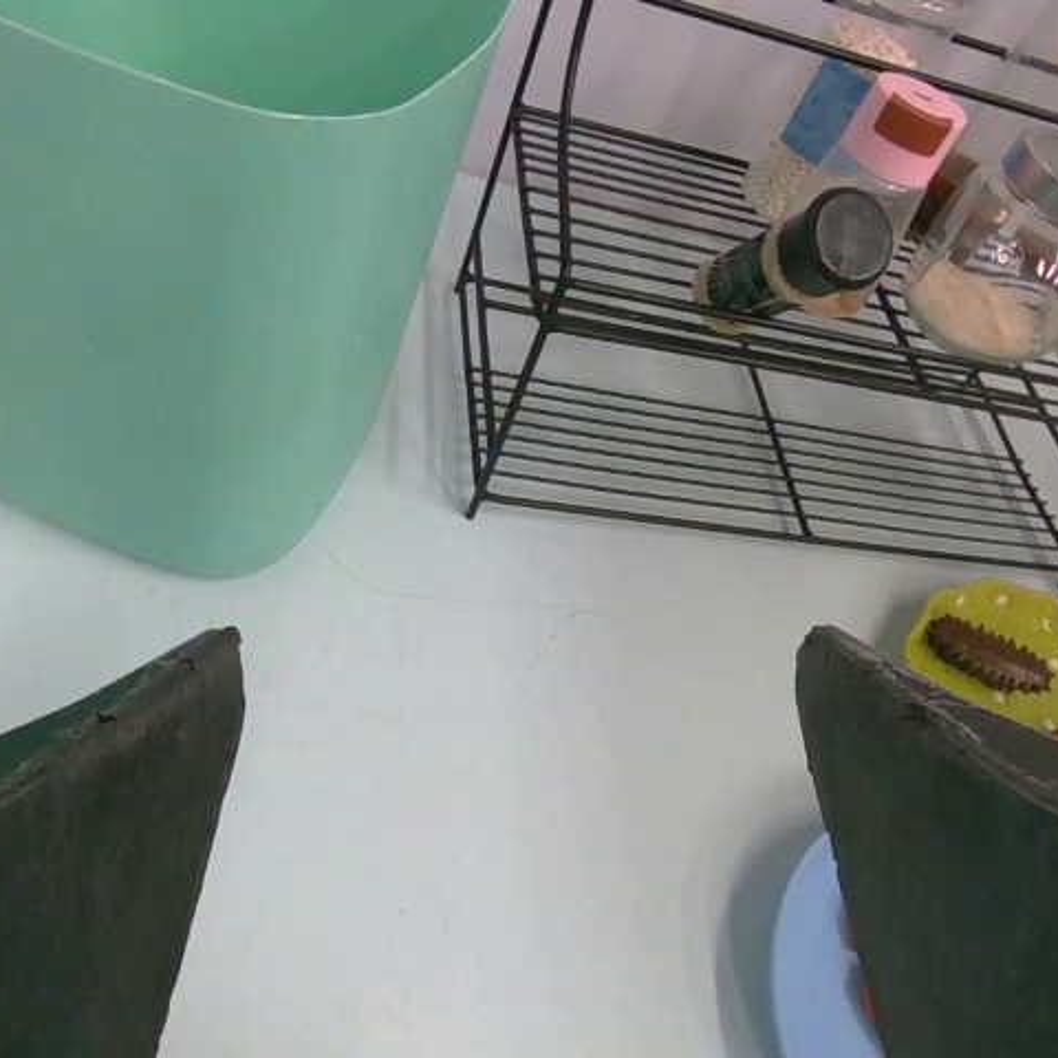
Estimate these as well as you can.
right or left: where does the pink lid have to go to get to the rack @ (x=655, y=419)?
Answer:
Left
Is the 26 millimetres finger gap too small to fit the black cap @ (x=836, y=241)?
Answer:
Yes
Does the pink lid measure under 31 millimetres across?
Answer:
No
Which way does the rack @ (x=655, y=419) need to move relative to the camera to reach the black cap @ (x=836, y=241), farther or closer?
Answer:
Closer
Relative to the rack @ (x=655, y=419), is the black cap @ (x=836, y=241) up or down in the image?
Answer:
Up
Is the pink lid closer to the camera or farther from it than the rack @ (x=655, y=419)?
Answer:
Closer
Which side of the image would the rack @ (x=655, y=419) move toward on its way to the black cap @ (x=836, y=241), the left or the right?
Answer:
Right
